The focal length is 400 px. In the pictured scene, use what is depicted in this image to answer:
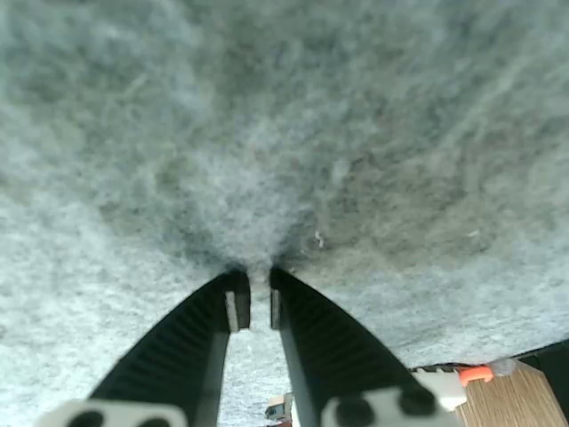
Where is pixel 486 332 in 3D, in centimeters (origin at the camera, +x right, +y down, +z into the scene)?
(10.1, 5.8, 20.1)

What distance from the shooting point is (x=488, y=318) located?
0.18 metres

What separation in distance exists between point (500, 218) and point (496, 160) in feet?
0.08

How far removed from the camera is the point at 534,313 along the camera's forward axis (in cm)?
18.8

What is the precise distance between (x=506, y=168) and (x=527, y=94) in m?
0.02

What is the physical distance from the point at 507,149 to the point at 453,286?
0.07 meters

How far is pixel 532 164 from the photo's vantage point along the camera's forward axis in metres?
0.08

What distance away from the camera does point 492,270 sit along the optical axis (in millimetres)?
125

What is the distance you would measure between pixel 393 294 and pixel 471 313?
0.06 meters

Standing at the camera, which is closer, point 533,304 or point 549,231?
point 549,231

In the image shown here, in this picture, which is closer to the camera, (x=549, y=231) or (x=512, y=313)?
(x=549, y=231)

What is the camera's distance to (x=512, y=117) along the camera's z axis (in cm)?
6.7

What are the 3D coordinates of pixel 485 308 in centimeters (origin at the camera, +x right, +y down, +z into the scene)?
(8.1, 3.8, 16.2)

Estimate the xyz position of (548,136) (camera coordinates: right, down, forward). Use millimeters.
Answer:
(48, -14, 73)

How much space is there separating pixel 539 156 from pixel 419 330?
114 mm

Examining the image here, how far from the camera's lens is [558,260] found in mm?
129

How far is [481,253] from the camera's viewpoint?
4.46 inches

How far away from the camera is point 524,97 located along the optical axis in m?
0.06

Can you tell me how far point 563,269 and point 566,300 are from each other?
0.174ft

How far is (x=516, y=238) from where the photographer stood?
0.11 m
